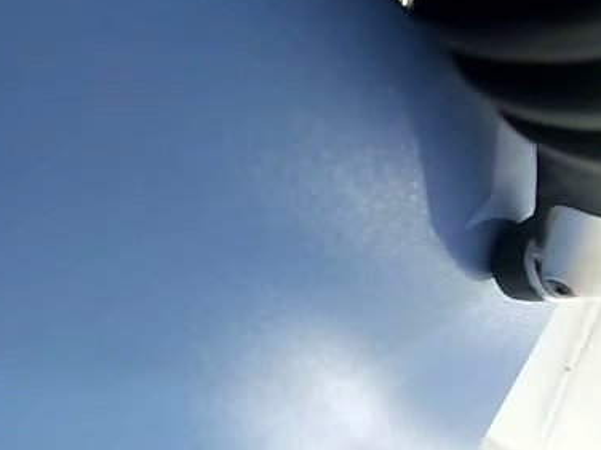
Of the point at (374, 209) and the point at (101, 225), which is a longer way from the camera? point at (374, 209)
At what distance from the camera does the point at (507, 59) appear? (Unit: cm) Leave out the unit. 7.4
how about the point at (493, 209), is it farther than 22 centimeters from the camera no
